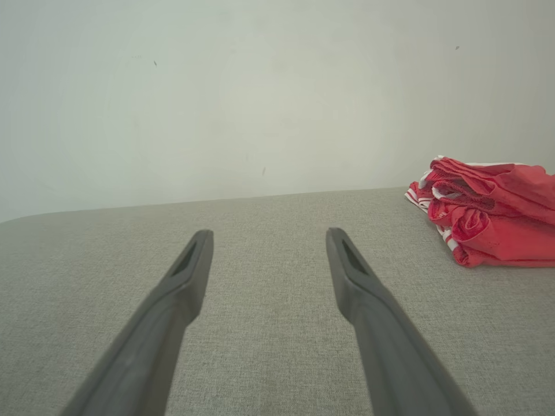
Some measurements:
* **viewer distance to the point at (298,275) (cm):** 27.9
* **deeper object, the point at (245,290) vs the point at (219,53):** point at (219,53)
* **estimated depth of the point at (36,165) (cm):** 71.8
* **the point at (298,275) to the point at (245,290) dist (cm):** 5.4
* **measured depth of the point at (511,38) (cm):** 50.3
* **est. distance the point at (511,38) to the point at (167,325) (cm):** 70.4
* **estimated depth of the point at (167,325) (cm):** 6.8
